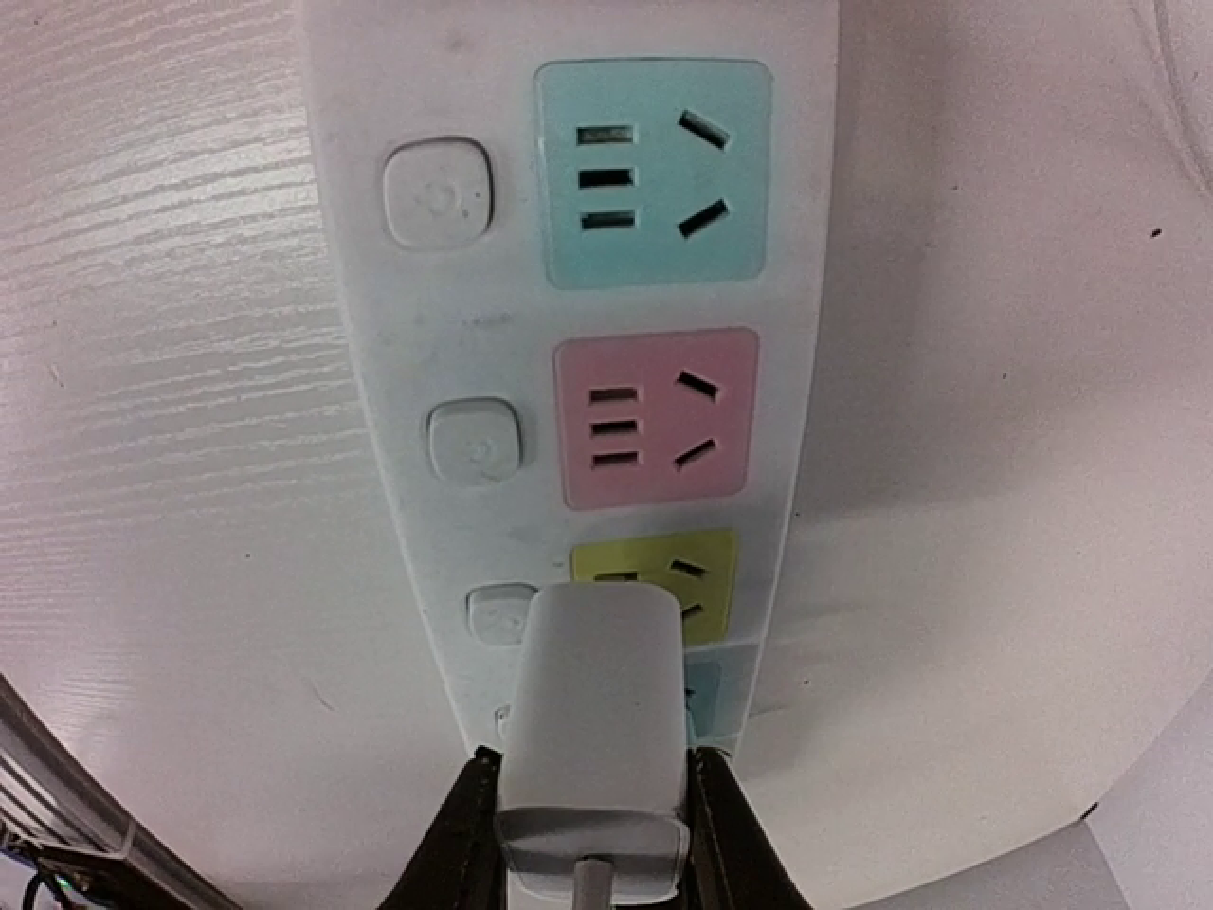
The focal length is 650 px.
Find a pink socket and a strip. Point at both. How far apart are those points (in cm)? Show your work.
Pink socket: pixel (654, 419), depth ≈ 10.9 cm
Strip: pixel (457, 313), depth ≈ 9.5 cm
Gap in the image plane ≈ 3.4 cm
Depth gap = 10.9 - 9.5 = 1.4 cm
Distance = √(gap in the image plane² + depth gap²) = √(3.4² + 1.4²) = 3.7 cm
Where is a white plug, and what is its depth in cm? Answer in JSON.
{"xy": [592, 711], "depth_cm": 8.6}
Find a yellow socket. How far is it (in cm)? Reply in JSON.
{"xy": [654, 562], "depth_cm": 12.7}
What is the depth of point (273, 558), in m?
0.155
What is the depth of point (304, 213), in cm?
11.1
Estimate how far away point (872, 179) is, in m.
0.119
